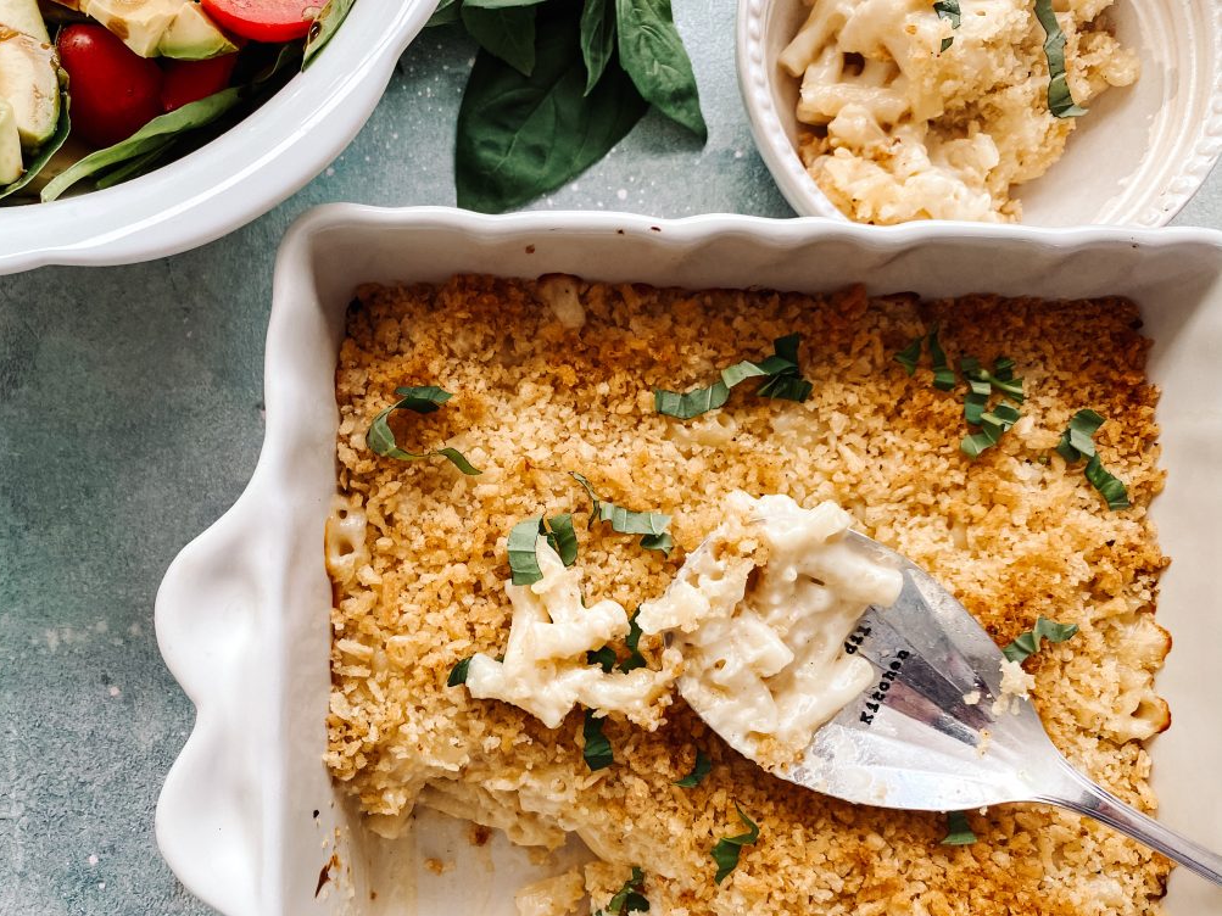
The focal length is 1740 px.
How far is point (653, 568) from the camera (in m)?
0.444
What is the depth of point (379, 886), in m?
0.490
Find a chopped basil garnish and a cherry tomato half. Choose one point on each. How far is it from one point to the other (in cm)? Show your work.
Chopped basil garnish: at (737, 375), depth ≈ 44.9 cm
Cherry tomato half: at (107, 85), depth ≈ 43.4 cm
Gap in the image plane ≈ 17.4 cm
Depth gap = 44.9 − 43.4 = 1.5 cm
Distance = √(gap in the image plane² + depth gap²) = √(17.4² + 1.5²) = 17.5 cm
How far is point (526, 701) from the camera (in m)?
0.432
